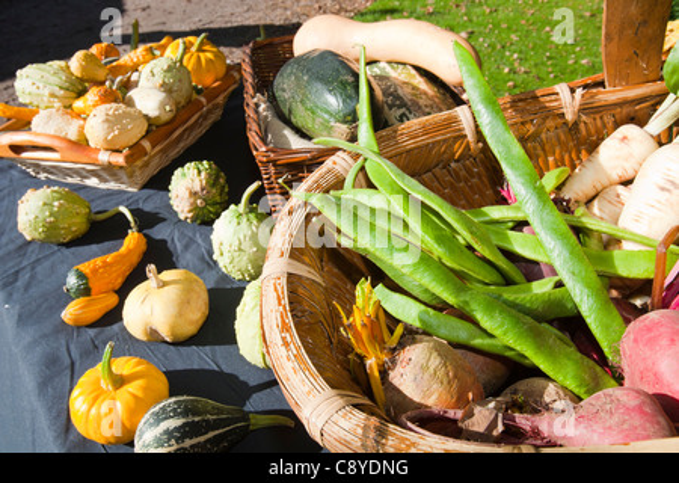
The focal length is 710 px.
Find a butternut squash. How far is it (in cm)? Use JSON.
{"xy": [385, 43], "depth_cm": 95.6}
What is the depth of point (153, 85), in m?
0.965
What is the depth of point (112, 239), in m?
0.898
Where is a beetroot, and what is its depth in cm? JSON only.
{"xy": [429, 376], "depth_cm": 54.1}
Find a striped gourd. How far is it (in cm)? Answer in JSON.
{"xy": [196, 426], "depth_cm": 61.1}
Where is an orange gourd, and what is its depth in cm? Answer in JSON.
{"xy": [115, 397], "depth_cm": 65.0}
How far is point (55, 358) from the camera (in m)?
0.733
